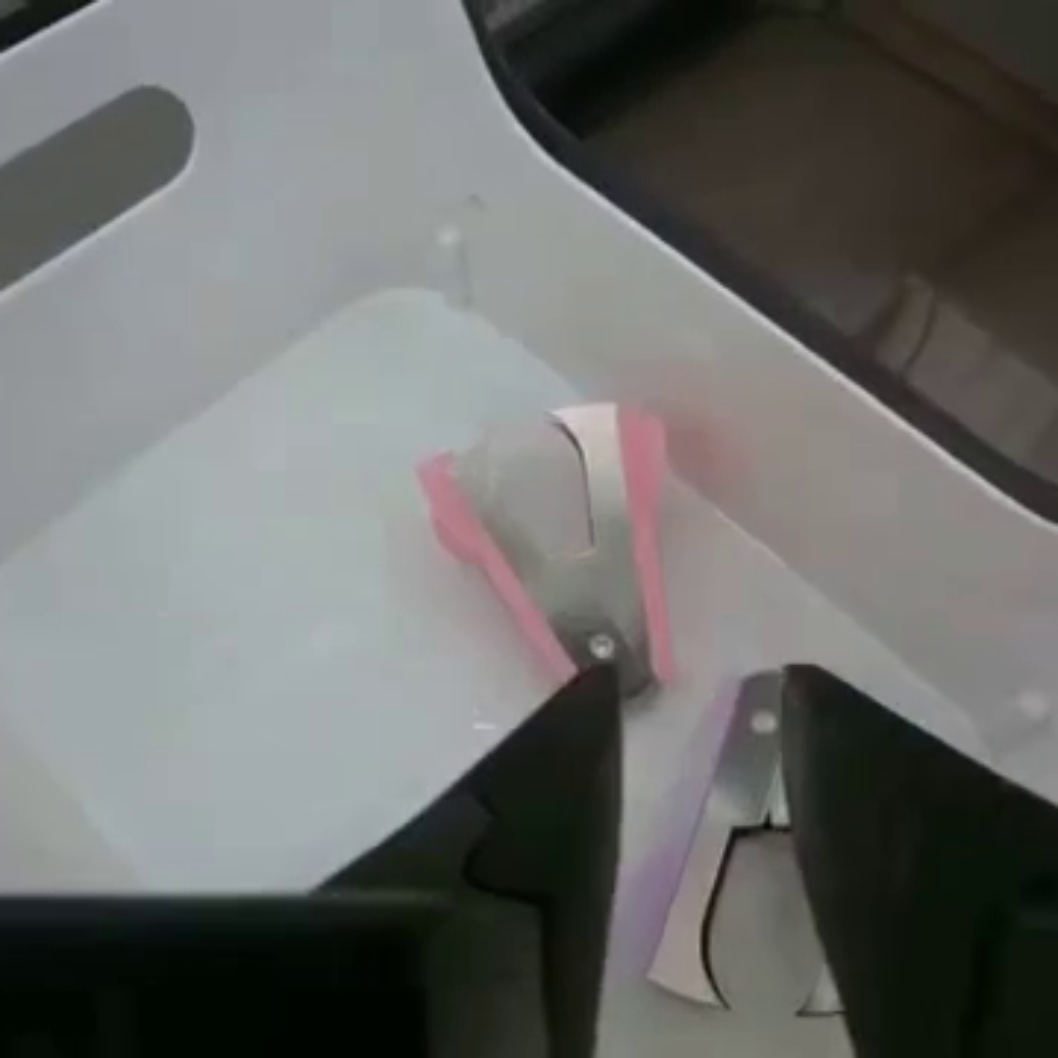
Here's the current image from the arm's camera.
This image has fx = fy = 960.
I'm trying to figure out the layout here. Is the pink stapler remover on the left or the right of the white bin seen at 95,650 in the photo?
right
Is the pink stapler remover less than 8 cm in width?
yes
